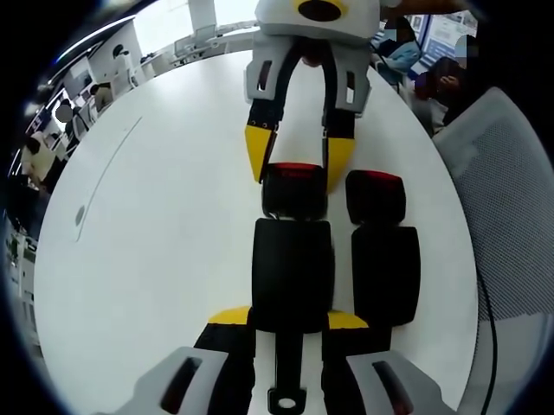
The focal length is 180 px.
How much distance separates the camera from the spot at pixel (176, 268) in centimeters? A rough figure will do. Number only.
Answer:
14
Is the spot at pixel (250, 125) farther from the camera than the spot at pixel (374, 164), or is it the other way around?
Answer:
spot at pixel (374, 164)
Is it the spot at pixel (242, 137) or the spot at pixel (239, 199) that's farther from the camera?
Answer:
spot at pixel (242, 137)
Estimate the distance that separates the spot at pixel (242, 137) and the spot at pixel (185, 277). (in centimeters) A rough figure will do. Number only.
Answer:
16
ok so the spot at pixel (129, 202) and the spot at pixel (185, 277), which one is further away from the camera in this shot
Answer:
spot at pixel (129, 202)
How far is the spot at pixel (129, 202) away from the spot at pixel (374, 164) in centimeters? A rough figure will do. Number only.
Answer:
30
So how far is the spot at pixel (176, 268) from the spot at pixel (250, 125) in centimeters? A rough figure will do. Number only.
Answer:
14
